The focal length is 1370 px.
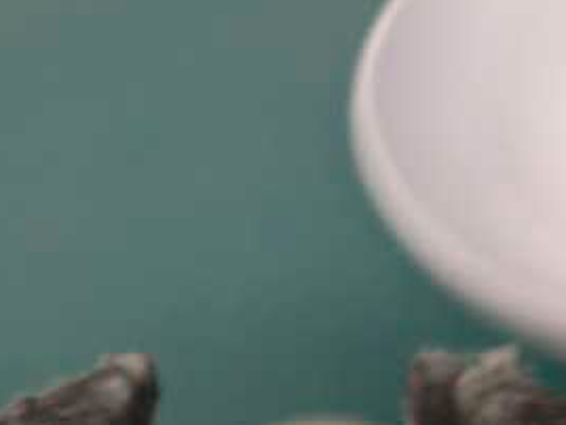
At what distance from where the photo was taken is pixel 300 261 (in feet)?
1.24

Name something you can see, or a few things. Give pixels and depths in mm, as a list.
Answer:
- white bowl (491, 66): 361 mm

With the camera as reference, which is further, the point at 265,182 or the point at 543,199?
the point at 265,182

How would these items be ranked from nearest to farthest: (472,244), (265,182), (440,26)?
(472,244) < (440,26) < (265,182)

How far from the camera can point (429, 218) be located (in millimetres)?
305

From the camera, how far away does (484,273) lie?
28.4cm

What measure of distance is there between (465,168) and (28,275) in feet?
0.42

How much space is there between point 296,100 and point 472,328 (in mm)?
100

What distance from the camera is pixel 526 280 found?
1.080ft

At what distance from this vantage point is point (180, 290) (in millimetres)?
375

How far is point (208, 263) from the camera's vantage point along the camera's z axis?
381 mm

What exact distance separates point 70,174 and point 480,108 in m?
0.13

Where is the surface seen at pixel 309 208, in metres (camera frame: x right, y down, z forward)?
(0.007, -0.001, 0.390)

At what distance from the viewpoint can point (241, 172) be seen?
403 millimetres

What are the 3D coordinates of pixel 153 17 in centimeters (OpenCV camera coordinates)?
(-4.3, -6.3, 45.4)

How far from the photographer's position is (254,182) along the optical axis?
1.310 ft

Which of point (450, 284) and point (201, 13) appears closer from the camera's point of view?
point (450, 284)

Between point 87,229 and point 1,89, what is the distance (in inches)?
2.85
